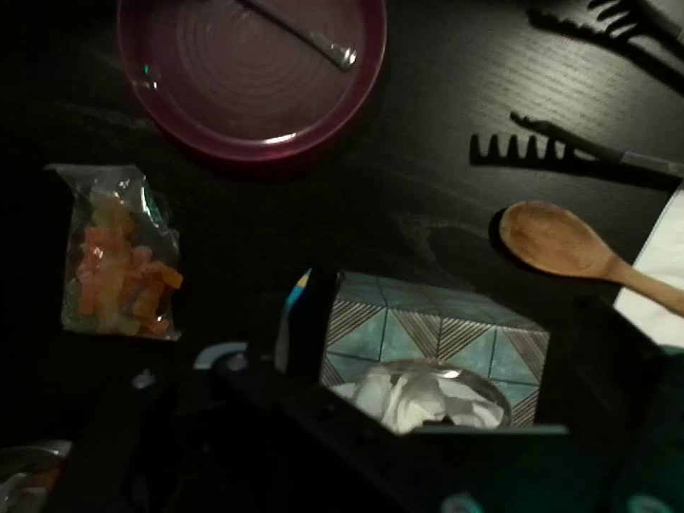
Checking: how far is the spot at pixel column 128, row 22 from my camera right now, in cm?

35.9 cm

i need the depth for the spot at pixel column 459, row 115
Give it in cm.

38.4 cm

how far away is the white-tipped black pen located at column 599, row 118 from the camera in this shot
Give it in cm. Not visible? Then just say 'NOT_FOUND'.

NOT_FOUND

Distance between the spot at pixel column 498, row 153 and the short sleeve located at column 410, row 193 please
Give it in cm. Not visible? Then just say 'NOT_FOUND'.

NOT_FOUND

